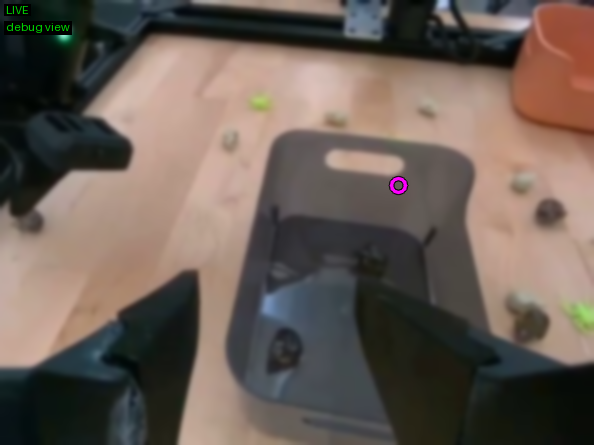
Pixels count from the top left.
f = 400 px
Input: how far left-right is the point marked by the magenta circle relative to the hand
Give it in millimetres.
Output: right 113
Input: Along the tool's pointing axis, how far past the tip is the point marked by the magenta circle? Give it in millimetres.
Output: 206
